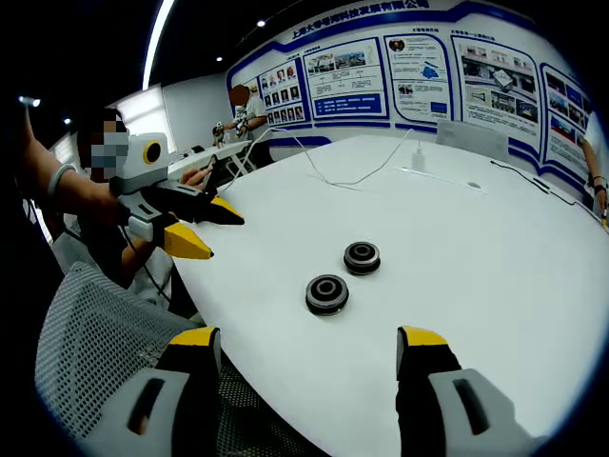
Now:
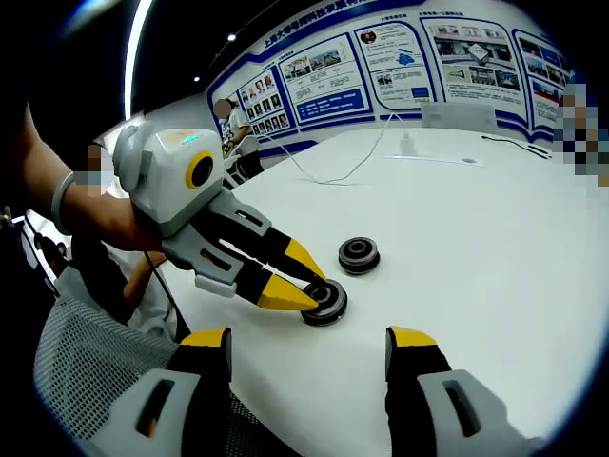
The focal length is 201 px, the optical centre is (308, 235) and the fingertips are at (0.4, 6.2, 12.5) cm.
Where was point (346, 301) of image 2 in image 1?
[347, 296]
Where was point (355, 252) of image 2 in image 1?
[359, 255]
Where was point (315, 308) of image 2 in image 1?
[319, 299]
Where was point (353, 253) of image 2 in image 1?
[358, 255]
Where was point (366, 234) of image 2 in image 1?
[370, 239]
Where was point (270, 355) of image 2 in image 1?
[272, 335]
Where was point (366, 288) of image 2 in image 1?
[367, 287]
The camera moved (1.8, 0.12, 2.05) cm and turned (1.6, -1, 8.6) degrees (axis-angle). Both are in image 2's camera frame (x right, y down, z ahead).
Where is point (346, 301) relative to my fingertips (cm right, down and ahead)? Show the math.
Same point in image 1: (347, 296)
Lens distortion: too large to triangulate
Estimated depth ≈ 16.7 cm
Right of the camera ≈ 3.3 cm
Down from the camera ≈ 5.8 cm
Offset = (right, down, depth) - fingertips = (3.3, 5.8, 16.7) - (0.4, 6.2, 12.5) = (2.9, -0.4, 4.2) cm
If I closed now, would that point be between the fingertips? no
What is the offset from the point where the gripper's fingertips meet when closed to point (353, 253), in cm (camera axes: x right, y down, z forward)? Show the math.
Same point in image 1: (358, 255)
Lens distortion: small
Corrected for the turn = (358, 255) rotated by (-1.6, 1, -8.6) degrees = (365, 253)
Parallax in x = 365 - 353 = 12 px
Pixels from centre = 365 - 308 = 57 px
Depth = (focal length * move right - pixels from centre * move ahead) / parallax = (201 * 1.8 - 57 * 2.05) / 12 = (361.8 - 116.85) / 12 = 244.95 / 12 = 20.4 cm
Right of the camera ≈ 4.7 cm
Down from the camera ≈ 1.9 cm
Offset = (right, down, depth) - fingertips = (4.7, 1.9, 20.4) - (0.4, 6.2, 12.5) = (4.3, -4.3, 7.9) cm
If I closed now, would that point be between the fingertips? no
